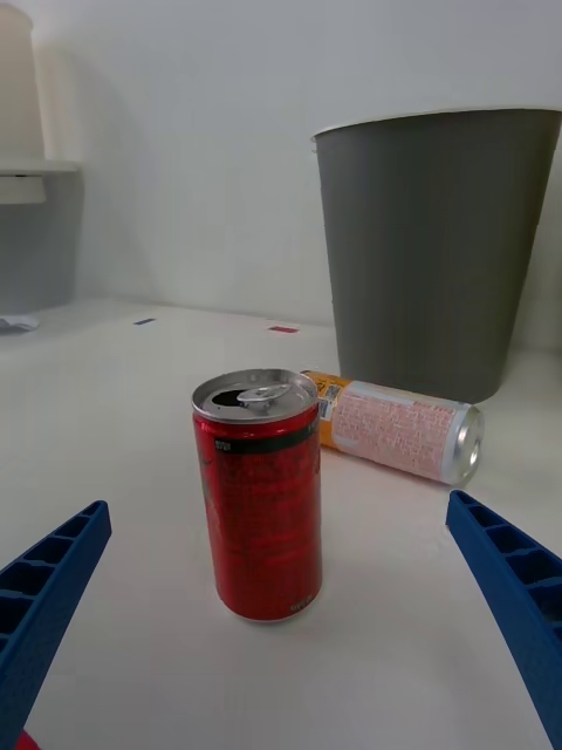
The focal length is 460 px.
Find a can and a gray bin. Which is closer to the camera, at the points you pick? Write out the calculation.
Can: at (258, 451), depth ≈ 16.9 cm
Gray bin: at (430, 249), depth ≈ 34.6 cm
Compare the depths: 16.9 < 34.6
Closer to the camera: can
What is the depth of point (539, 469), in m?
0.308
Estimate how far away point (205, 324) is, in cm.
72.2
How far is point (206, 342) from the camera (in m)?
0.625
